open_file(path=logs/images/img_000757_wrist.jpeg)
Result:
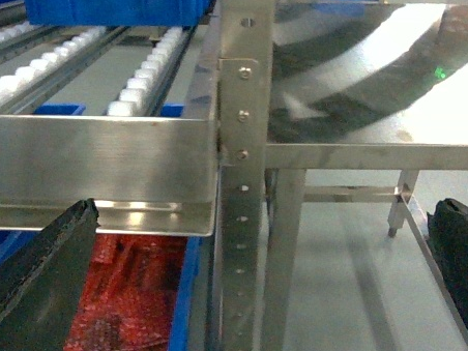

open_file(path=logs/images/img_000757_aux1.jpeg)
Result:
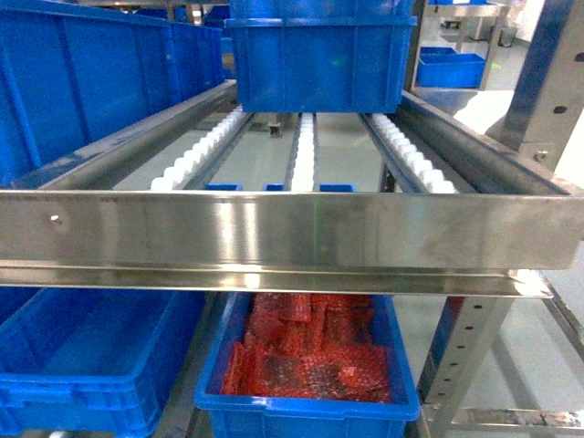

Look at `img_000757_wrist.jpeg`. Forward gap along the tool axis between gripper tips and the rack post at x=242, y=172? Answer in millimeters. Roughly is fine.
297
